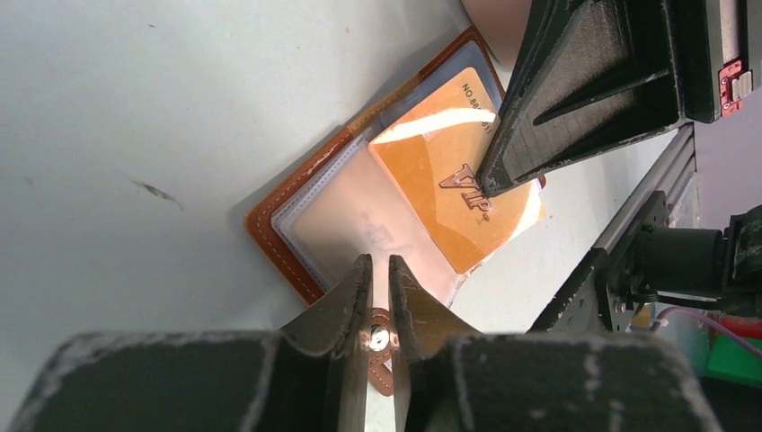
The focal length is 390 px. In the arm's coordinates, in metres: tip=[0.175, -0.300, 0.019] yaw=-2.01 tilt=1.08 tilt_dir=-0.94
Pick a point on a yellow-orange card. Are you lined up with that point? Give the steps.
Yellow-orange card: at (429, 148)
Where the gripper would land, going straight down: (355, 260)
Error right in the image ≈ 0.026 m
Error up in the image ≈ 0.046 m
Image right, in the arm's axes = (cos(yaw), sin(yaw)) = (cos(-2.01), sin(-2.01)) = (-0.425, -0.905)
Image up, in the arm's axes = (-sin(yaw), cos(yaw)) = (0.905, -0.425)
Move = error right * image right + error up * image up = 0.026 * (-0.425, -0.905) + 0.046 * (0.905, -0.425) = (0.031, -0.043) m
Goal = tip + move = (0.175, -0.300) + (0.031, -0.043) = (0.206, -0.343) m
Distance to move = sqrt(0.031^2 + (-0.043)^2) = 0.053 m
Lined up (within 0.02 m)? 0.053 >= 0.02, so no
